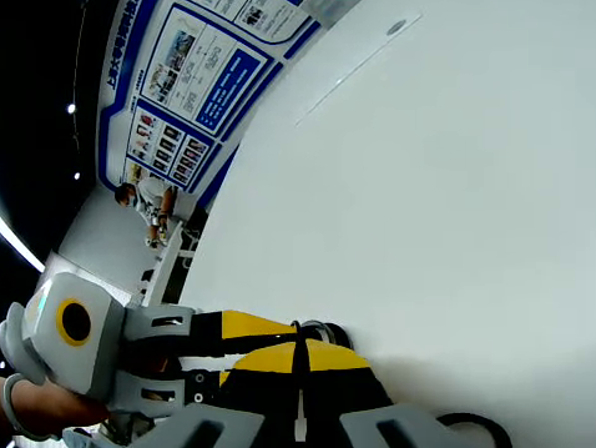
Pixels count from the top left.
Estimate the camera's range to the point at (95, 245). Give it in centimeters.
About 338.4 cm.

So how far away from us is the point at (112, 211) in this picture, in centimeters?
Around 366.7 cm.

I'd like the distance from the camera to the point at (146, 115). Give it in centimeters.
245.5 cm or so.

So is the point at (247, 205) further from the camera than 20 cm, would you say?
yes

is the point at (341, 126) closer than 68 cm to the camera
yes

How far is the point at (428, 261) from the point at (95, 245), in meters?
Roughly 4.707 m.

